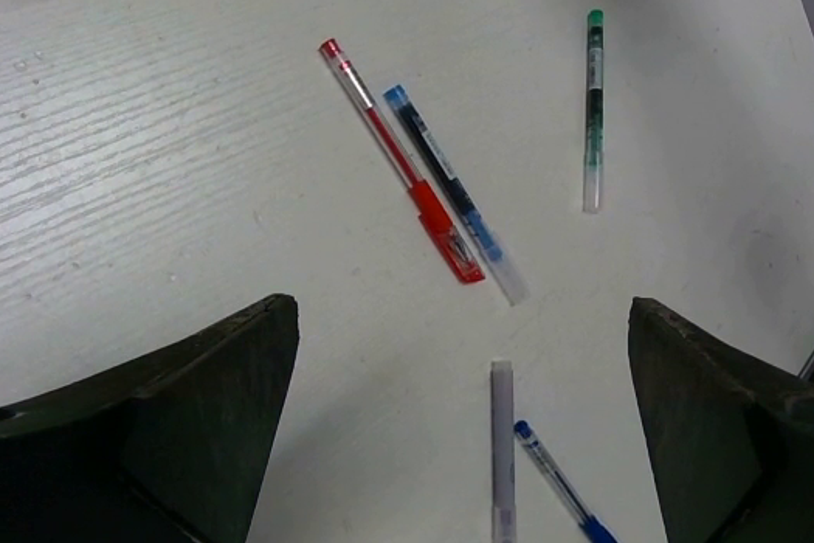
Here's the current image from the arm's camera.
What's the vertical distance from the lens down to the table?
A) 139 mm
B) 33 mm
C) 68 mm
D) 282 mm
D) 282 mm

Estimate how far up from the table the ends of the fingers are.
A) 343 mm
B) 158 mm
B) 158 mm

